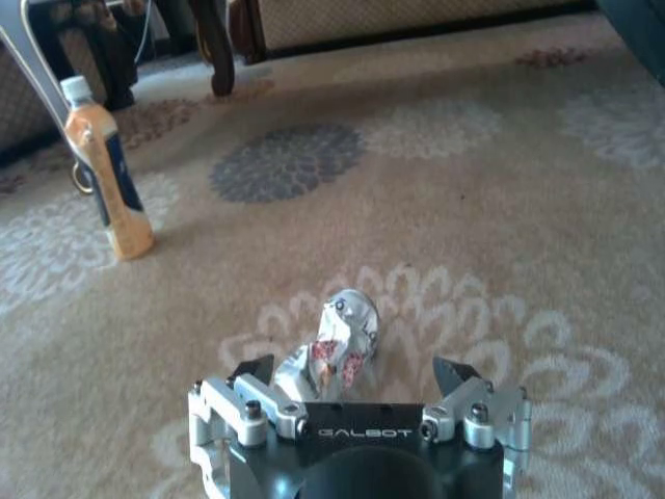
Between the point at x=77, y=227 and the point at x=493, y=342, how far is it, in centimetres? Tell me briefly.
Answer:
~77.9 cm
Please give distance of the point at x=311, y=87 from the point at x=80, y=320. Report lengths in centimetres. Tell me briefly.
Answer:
Close to 94.8 cm.
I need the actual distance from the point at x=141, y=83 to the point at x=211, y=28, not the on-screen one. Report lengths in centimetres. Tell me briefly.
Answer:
88.0 cm
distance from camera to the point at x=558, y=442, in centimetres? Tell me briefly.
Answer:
I'd estimate 27.0 cm.
